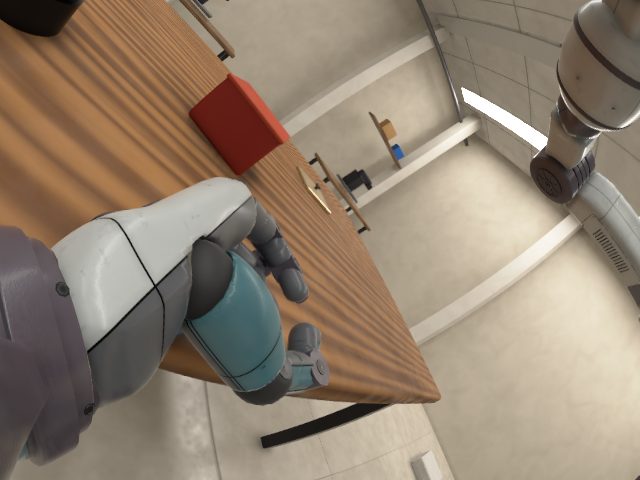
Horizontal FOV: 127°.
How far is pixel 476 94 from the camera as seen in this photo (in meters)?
4.90

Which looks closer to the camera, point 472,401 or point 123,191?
point 123,191

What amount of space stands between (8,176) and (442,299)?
17.547 ft

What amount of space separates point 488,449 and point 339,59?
704.7cm

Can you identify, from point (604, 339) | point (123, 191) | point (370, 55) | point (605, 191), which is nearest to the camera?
point (123, 191)

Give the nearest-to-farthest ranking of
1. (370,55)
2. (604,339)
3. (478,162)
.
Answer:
(604,339) < (370,55) < (478,162)

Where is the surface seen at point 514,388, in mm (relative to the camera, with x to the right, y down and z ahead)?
(2982, 2276, 3332)

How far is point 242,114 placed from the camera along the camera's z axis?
374mm

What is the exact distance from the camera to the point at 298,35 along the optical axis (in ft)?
13.62

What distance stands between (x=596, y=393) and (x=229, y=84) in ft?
17.71

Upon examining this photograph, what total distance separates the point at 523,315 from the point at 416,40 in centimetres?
511.3

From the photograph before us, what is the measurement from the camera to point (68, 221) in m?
0.12

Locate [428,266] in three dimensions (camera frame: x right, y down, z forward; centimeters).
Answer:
(206.5, 50.4, 523.9)

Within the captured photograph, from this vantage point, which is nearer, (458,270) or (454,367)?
(454,367)

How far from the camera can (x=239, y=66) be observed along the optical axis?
168.27 inches

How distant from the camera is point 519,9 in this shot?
226.6 cm

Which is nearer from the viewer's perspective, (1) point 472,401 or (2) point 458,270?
(1) point 472,401

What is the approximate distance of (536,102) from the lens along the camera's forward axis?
130.43 inches

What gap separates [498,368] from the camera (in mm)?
3642

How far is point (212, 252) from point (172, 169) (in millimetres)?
216

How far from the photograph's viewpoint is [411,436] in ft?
8.91

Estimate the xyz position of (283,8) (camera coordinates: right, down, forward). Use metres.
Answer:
(-0.610, -3.866, 3.735)

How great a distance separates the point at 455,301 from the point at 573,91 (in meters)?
4.75
